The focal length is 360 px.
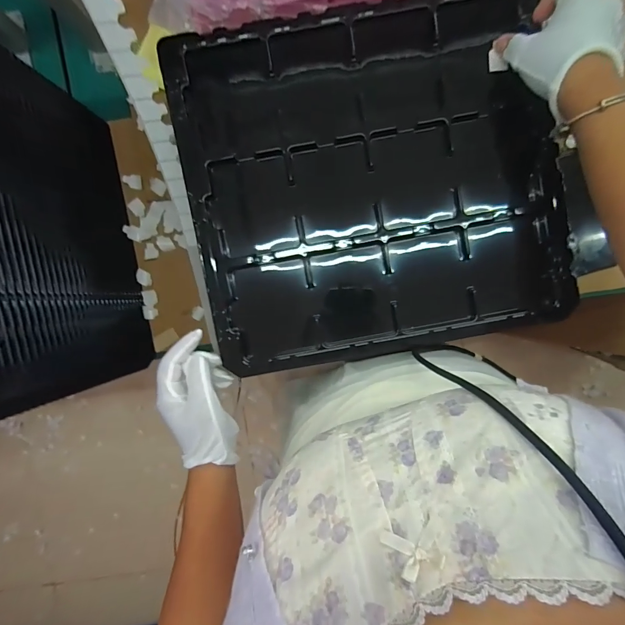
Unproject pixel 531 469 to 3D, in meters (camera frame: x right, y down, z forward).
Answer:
(0.120, 0.086, 0.184)

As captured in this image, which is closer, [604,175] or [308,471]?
[308,471]

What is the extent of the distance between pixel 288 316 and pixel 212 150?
0.603 feet

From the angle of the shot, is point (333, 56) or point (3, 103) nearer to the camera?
point (333, 56)

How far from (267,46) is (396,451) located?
0.39 meters

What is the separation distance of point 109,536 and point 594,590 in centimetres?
176.6

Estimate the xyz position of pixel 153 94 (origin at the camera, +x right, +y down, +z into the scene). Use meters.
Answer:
(-0.155, -0.216, 0.381)

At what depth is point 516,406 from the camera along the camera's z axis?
0.22m

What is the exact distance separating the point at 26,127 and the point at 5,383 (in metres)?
0.30

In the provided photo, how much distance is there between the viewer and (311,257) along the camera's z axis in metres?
0.38

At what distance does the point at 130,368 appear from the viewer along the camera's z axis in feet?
1.55

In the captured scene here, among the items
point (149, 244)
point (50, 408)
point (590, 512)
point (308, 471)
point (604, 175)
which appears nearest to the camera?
point (590, 512)

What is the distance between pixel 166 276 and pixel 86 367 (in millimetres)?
169

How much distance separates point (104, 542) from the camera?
1.45 metres

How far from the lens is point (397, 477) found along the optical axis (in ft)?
0.69

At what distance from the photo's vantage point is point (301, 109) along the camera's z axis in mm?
378

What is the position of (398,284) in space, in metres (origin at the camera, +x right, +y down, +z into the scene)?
(0.093, -0.028, 0.375)

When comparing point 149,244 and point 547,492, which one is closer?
point 547,492

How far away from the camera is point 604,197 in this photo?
0.951 feet

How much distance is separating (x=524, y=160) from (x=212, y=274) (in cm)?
34.7

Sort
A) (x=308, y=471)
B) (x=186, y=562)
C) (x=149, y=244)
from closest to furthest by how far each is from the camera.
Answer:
(x=308, y=471) → (x=186, y=562) → (x=149, y=244)

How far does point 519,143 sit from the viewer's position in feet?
1.22

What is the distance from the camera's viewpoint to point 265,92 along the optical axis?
1.233 feet
